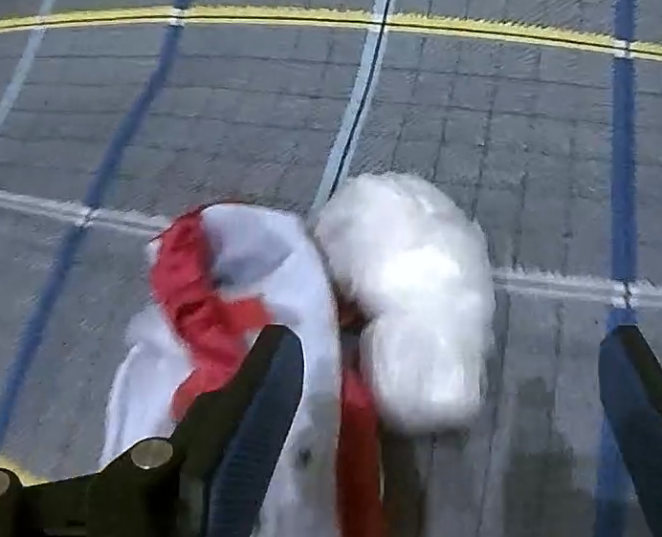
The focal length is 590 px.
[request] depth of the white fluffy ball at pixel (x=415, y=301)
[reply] Approx. 15 cm.
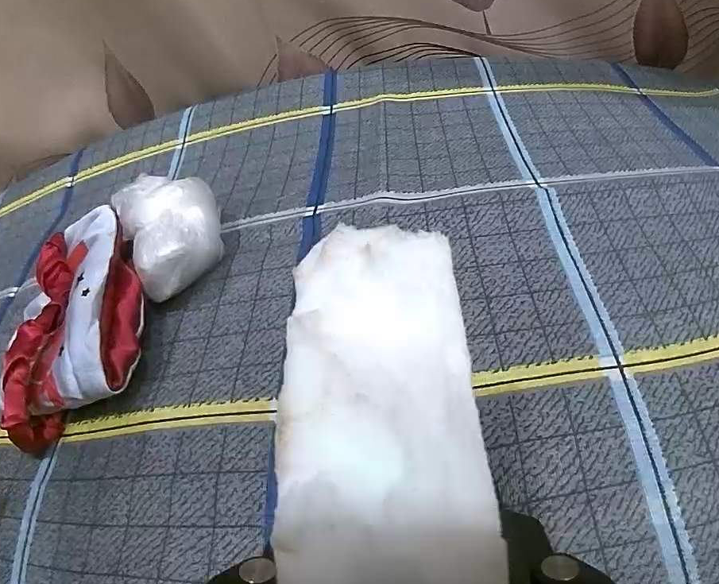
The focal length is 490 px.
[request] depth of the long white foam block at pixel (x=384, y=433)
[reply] Approx. 7 cm.
